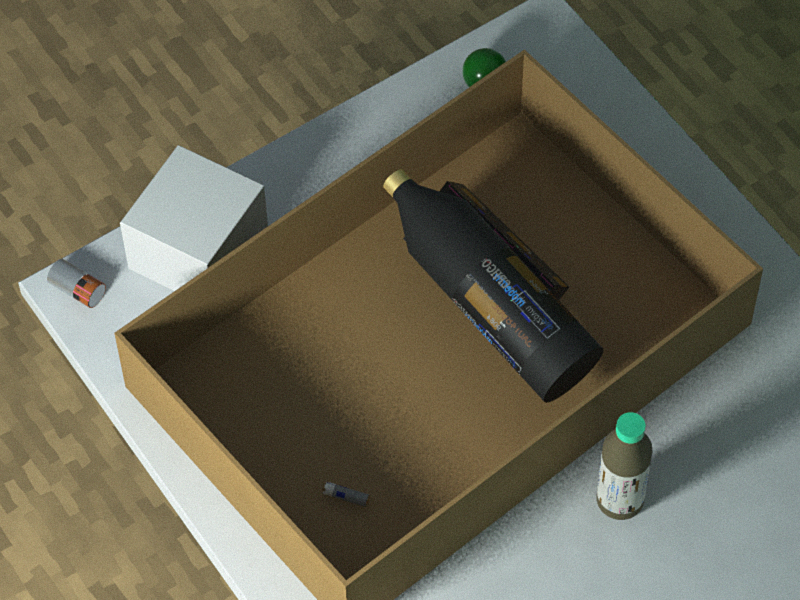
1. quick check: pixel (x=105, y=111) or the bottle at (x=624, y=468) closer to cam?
bottle at (x=624, y=468)
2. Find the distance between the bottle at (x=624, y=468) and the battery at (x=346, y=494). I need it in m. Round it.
0.3
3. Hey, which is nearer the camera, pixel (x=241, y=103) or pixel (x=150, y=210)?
pixel (x=150, y=210)
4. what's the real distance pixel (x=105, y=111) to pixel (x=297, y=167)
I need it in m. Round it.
0.9
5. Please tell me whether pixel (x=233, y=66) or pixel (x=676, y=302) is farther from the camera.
pixel (x=233, y=66)
